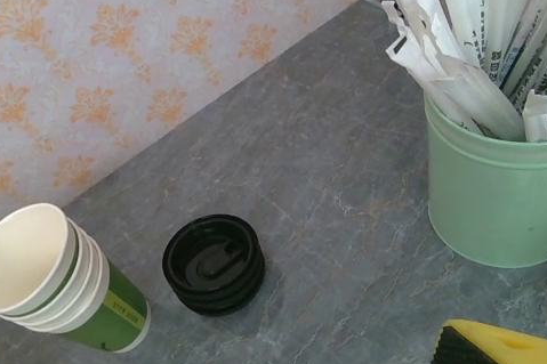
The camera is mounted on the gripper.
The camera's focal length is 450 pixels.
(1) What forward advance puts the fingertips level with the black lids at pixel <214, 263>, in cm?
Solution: Around 26.6 cm
